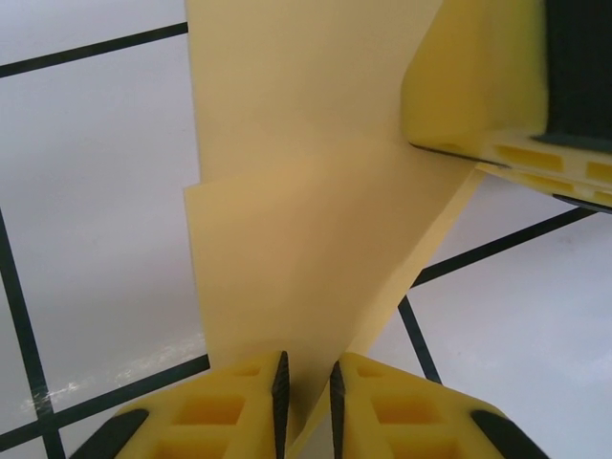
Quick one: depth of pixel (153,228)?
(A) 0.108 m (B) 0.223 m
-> A
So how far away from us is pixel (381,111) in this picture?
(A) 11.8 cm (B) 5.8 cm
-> A
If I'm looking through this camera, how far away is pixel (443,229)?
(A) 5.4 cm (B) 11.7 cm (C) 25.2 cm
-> B
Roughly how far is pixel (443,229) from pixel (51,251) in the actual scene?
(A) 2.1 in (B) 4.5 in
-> B
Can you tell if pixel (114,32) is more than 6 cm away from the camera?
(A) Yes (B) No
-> A
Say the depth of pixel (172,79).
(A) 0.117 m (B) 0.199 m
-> A
